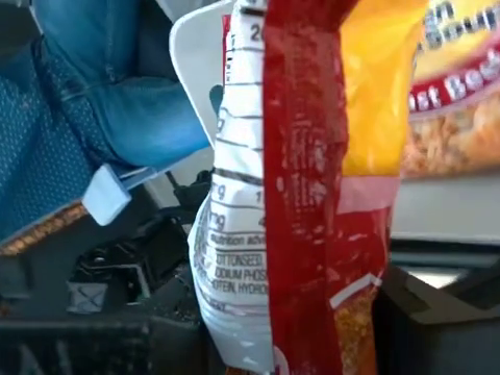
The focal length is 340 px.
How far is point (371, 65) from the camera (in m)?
0.061
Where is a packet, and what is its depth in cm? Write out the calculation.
Pixel: (289, 239)
Opposite edges: (215, 169), (395, 194)
Size in the image = sqrt((395 - 215)^2 + (194 - 169)^2) = 182 px
Physical size ≈ 3.4 cm
Distance = focal length * physical size / size in the image = 340 * 3.4 / 182 = 6.4 cm
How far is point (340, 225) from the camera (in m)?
0.061
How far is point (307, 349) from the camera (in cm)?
6.1
